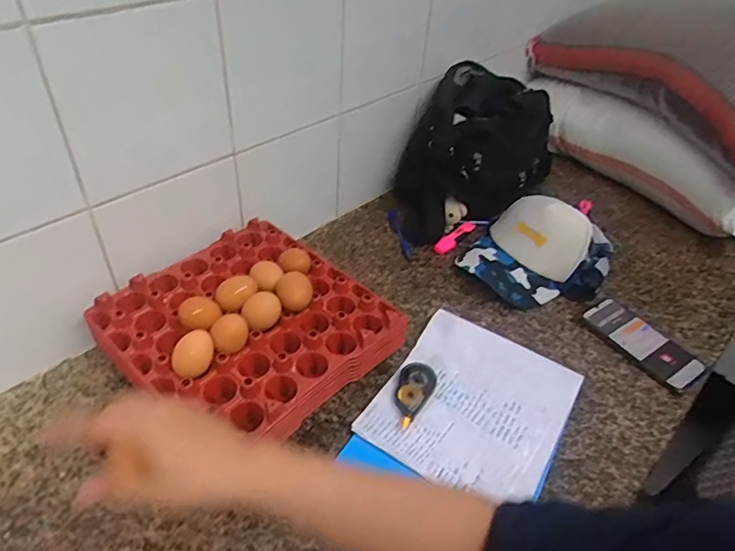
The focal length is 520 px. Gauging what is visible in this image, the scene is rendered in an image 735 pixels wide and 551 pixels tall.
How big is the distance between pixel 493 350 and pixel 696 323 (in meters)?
0.358

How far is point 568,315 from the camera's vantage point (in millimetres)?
817

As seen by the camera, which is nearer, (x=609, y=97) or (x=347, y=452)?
(x=347, y=452)

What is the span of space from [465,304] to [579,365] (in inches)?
7.27

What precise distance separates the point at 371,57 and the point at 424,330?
1.415ft

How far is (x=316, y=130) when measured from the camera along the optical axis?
2.924 ft

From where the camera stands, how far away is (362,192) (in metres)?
1.003

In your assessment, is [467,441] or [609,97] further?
[609,97]

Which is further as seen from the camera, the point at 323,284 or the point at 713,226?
the point at 713,226

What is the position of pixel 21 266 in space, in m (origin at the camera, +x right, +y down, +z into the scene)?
(-0.395, -0.010, 0.594)

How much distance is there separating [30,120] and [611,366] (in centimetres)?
77.3

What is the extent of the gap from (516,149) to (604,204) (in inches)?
14.36

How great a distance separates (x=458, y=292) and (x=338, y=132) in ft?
1.089

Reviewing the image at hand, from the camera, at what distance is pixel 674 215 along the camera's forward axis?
1043 mm

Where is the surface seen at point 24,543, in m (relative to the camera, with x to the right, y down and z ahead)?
(-0.343, 0.267, 0.520)

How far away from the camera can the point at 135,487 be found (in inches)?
14.22

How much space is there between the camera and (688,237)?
3.286ft

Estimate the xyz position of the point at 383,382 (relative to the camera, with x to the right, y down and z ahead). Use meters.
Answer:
(0.021, 0.141, 0.695)

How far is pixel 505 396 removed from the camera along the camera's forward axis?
0.676 m

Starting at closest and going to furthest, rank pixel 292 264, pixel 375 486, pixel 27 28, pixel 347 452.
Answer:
pixel 375 486 → pixel 27 28 → pixel 347 452 → pixel 292 264

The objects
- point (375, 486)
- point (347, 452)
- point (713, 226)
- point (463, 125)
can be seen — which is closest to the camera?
point (375, 486)

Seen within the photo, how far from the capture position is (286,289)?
2.093 ft

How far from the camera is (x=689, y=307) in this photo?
0.859 metres
